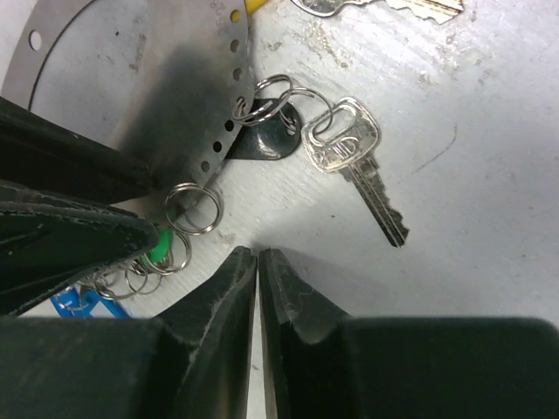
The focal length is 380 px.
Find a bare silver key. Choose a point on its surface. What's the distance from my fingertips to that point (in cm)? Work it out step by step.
Where the fingertips would meet: pixel (256, 255), depth ≈ 14.9 cm
Bare silver key: pixel (340, 153), depth ≈ 12.9 cm
Forward = object depth − fingertip depth = 12.9 − 14.9 = -2.0 cm
Right of the fingertips ≈ 2.9 cm
Down from the fingertips ≈ -3.7 cm
Straight-line distance = √(forward² + right² + down²) = √((-2.0)² + 2.9² + (-3.7)²) = 5.1 cm
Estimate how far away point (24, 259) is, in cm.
11.4
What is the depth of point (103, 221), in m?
0.12
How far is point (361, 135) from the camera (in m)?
0.12
